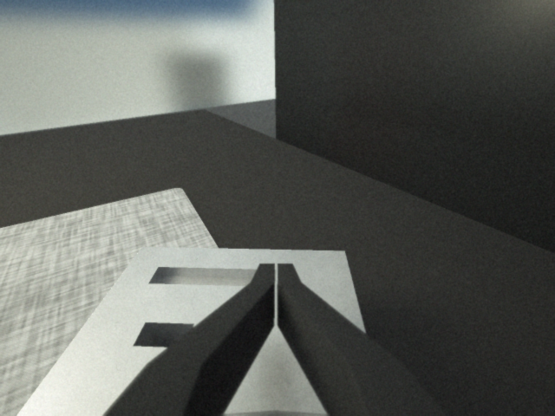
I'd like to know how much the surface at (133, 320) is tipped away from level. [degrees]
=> 0 degrees.
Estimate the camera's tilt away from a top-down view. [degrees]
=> 59 degrees.
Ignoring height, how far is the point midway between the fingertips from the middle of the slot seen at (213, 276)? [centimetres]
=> 4.2 cm.
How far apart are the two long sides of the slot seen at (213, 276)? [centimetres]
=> 1.2 cm.
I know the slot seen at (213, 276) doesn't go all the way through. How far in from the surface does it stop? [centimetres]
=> 0.7 cm.
